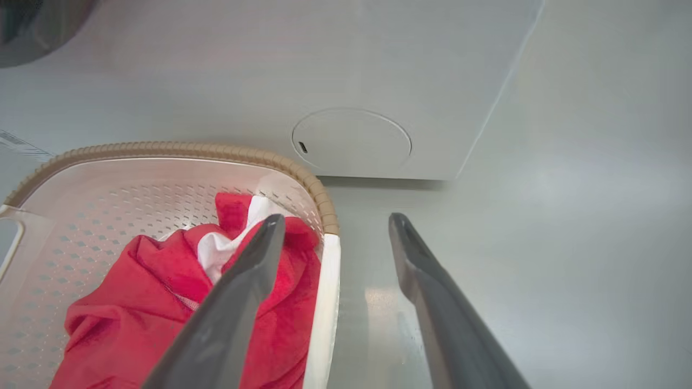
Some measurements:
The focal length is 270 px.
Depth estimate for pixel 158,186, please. 26.2 cm.
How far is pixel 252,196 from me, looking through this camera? 22.8 cm.
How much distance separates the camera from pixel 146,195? 26.5 cm.
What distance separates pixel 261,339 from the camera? 18.6 cm.
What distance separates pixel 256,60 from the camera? 19.5 cm.
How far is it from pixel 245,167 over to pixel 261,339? 13.2 cm.
